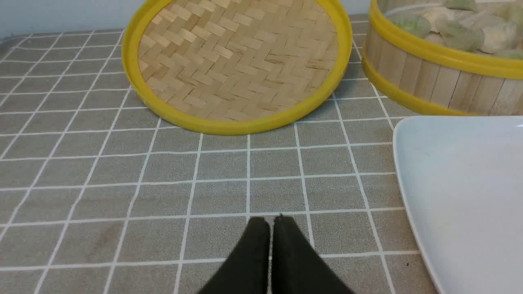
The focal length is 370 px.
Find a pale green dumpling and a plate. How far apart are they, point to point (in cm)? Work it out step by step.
Pale green dumpling: pixel (463, 39), depth ≈ 42.2 cm
Plate: pixel (458, 153), depth ≈ 32.5 cm
Difference in the image plane ≈ 14.2 cm
Depth difference = 42.2 − 32.5 = 9.7 cm
Distance = √(difference in the image plane² + depth difference²) = √(14.2² + 9.7²) = 17.2 cm
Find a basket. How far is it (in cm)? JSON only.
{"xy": [443, 81], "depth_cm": 34.7}
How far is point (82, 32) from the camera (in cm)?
56.2
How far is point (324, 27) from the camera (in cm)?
44.1
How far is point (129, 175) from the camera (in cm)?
33.1
